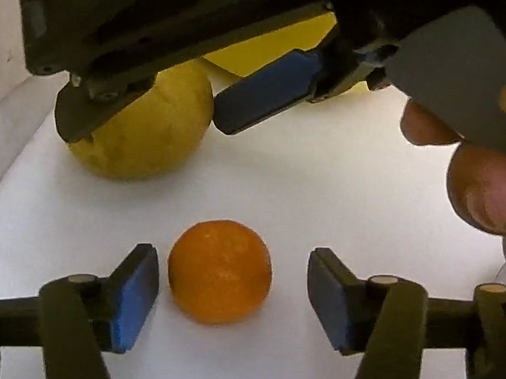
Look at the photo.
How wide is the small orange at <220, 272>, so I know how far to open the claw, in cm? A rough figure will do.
3 cm
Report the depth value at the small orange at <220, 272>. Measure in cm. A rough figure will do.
14 cm
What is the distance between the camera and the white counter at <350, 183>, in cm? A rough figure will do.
22 cm
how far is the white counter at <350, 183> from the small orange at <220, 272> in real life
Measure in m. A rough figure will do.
0.10 m
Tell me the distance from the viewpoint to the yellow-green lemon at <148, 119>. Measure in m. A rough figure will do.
0.17 m
